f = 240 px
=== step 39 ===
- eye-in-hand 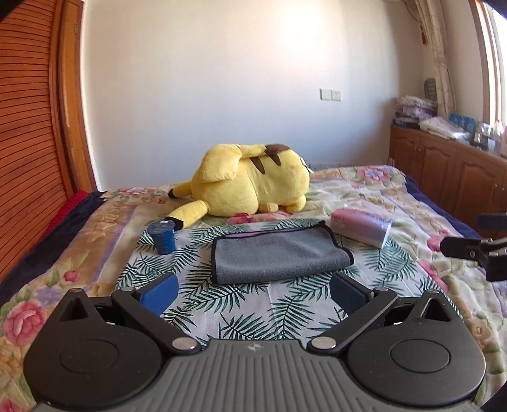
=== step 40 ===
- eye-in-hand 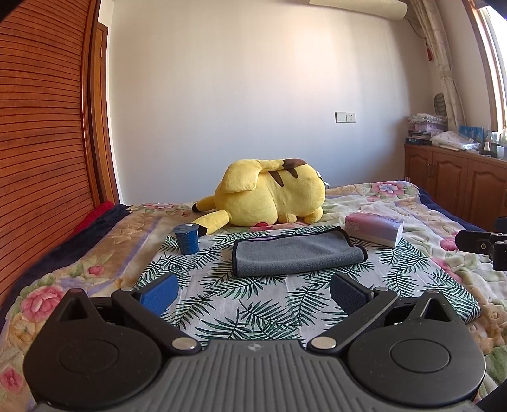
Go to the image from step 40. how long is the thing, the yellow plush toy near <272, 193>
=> 0.380 meters.
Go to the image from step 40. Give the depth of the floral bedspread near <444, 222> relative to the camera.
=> 0.669 meters.
